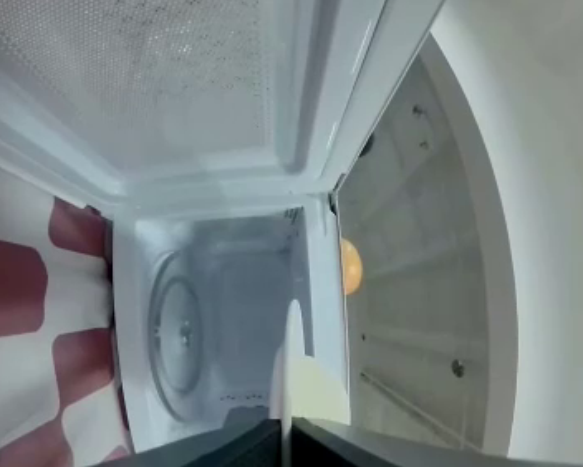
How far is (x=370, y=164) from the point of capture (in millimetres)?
4794

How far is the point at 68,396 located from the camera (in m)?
0.14

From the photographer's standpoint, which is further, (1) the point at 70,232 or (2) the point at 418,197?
(2) the point at 418,197

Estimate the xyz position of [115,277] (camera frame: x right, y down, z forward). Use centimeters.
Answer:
(-18.3, 3.8, 22.3)

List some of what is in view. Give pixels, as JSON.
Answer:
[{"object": "plate", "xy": [289, 381]}]

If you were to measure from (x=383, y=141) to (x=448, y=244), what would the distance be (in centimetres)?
215.4

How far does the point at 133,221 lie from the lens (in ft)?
0.78

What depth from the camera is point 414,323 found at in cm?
355.5

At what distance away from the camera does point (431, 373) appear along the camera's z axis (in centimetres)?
303.7

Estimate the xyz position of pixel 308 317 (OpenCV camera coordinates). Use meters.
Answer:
(0.018, 0.083, 0.241)

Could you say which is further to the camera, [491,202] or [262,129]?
[491,202]

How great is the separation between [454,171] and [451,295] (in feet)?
5.01

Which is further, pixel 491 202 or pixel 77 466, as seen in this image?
pixel 491 202

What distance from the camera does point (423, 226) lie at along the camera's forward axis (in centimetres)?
346.4

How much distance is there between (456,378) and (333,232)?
359.5 centimetres

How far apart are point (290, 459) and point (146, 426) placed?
212 millimetres

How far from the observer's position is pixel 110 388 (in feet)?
0.64

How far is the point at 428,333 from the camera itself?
3218 mm
